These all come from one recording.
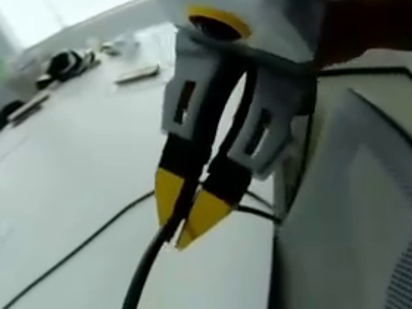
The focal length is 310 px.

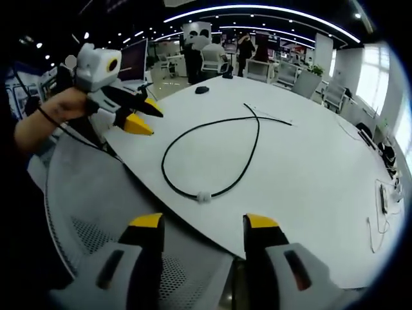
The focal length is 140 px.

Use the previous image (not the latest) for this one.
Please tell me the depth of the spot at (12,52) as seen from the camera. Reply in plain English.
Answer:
The spot at (12,52) appears at a camera distance of 2.28 meters.
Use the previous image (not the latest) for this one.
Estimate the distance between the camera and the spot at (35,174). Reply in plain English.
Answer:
The camera sees the spot at (35,174) at a depth of 0.77 meters.
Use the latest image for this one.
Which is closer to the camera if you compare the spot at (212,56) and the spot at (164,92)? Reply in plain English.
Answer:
Of the spot at (212,56) and the spot at (164,92), the lower depth value goes to the spot at (212,56).
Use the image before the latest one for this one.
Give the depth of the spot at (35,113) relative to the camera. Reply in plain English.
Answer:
The distance from the camera to the spot at (35,113) is 1.22 meters.
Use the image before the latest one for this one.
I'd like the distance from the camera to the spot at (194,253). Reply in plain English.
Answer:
Relative to the camera, the spot at (194,253) sits at a depth of 0.43 meters.
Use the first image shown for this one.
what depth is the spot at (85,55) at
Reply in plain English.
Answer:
The spot at (85,55) sits 1.43 meters from the camera.
